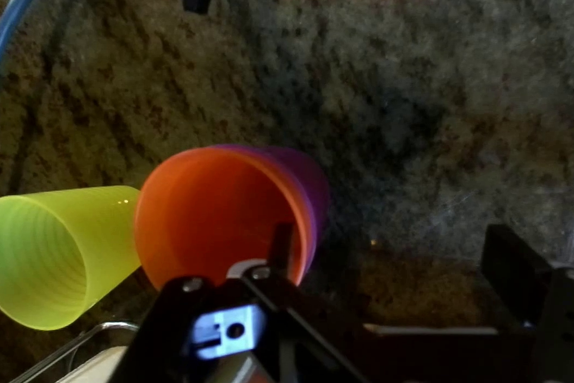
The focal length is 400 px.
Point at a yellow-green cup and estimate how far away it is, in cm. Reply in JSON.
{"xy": [55, 256], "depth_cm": 25.6}
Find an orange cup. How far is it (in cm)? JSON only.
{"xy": [229, 189], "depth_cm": 21.8}
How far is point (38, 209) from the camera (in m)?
0.234
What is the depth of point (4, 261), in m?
0.231
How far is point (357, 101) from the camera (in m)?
0.238
